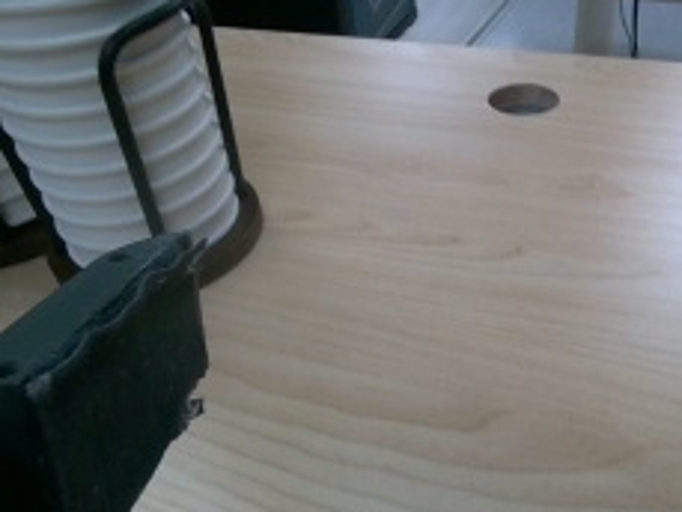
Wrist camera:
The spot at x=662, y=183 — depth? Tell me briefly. 340 mm.
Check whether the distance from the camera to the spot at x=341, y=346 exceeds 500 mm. no
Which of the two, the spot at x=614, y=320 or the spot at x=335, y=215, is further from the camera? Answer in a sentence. The spot at x=335, y=215 lies farther out.
